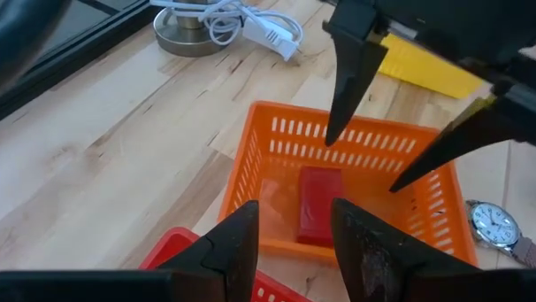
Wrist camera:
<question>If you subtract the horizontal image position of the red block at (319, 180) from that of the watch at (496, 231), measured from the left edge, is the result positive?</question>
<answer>Yes</answer>
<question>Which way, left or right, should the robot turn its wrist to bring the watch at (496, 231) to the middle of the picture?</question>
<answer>Right</answer>
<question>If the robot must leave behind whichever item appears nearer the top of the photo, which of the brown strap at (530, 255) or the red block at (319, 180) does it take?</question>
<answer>The brown strap</answer>
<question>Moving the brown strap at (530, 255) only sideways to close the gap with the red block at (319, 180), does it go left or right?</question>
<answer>Left</answer>
